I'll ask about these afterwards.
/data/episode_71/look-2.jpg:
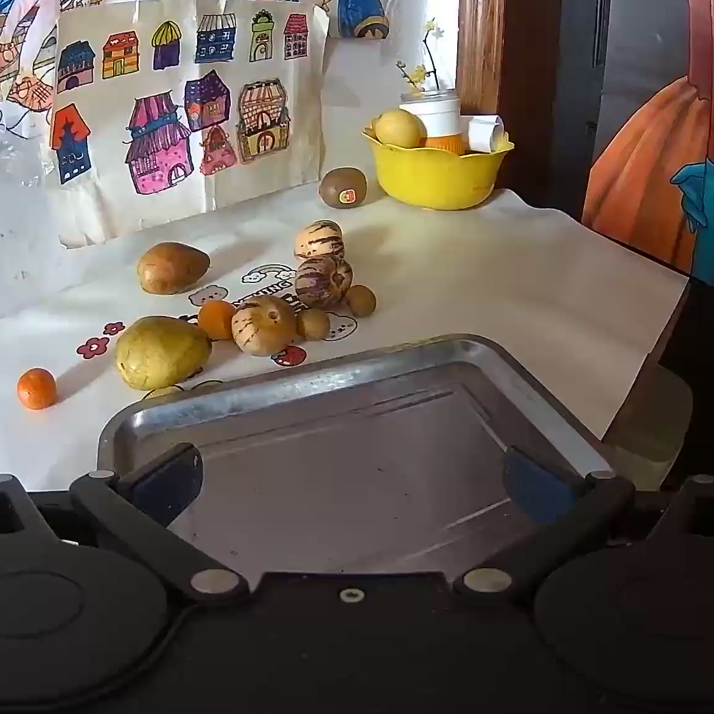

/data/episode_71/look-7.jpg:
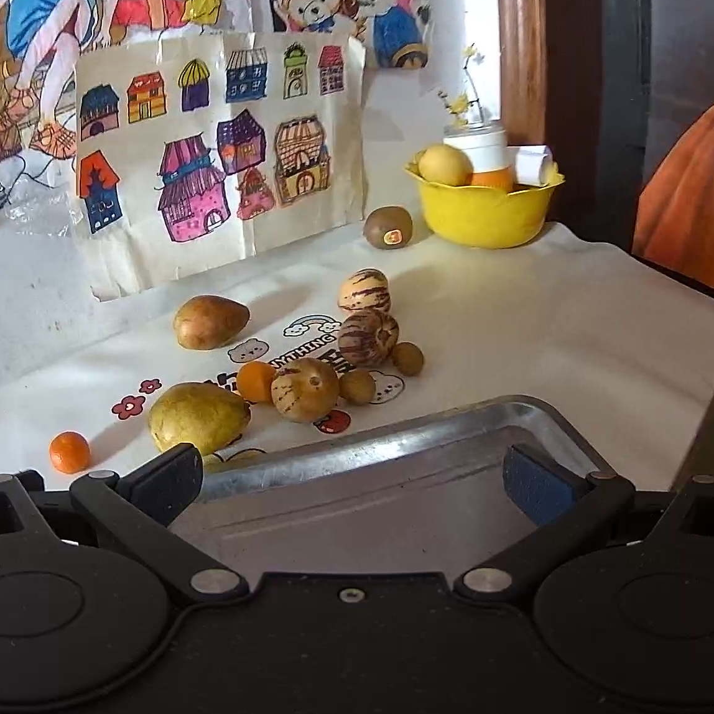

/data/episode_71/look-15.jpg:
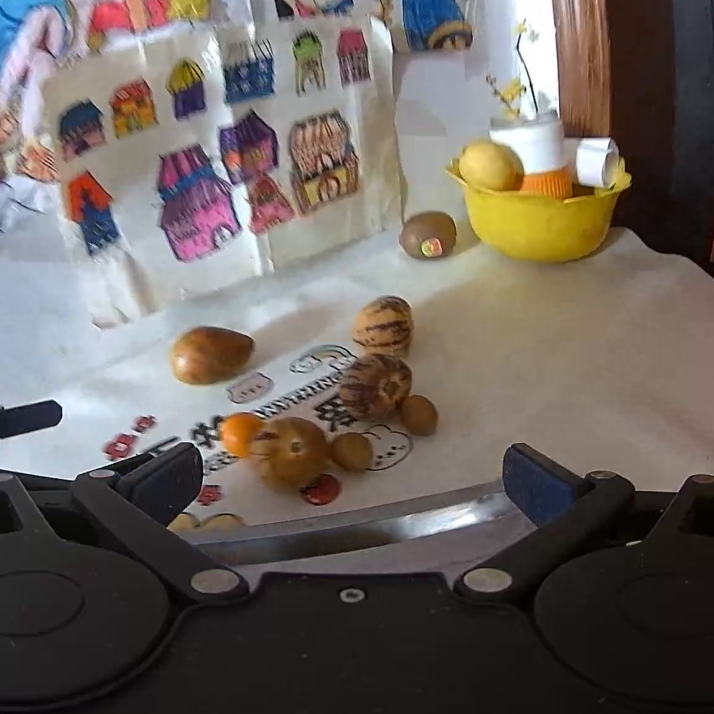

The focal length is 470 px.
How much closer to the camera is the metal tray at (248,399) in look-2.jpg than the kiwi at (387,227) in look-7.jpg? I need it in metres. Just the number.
0.262
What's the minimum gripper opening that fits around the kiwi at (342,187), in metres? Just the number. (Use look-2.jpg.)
0.066
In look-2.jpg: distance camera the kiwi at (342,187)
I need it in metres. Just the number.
0.600
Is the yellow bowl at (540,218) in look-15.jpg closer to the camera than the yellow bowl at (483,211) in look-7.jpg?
yes
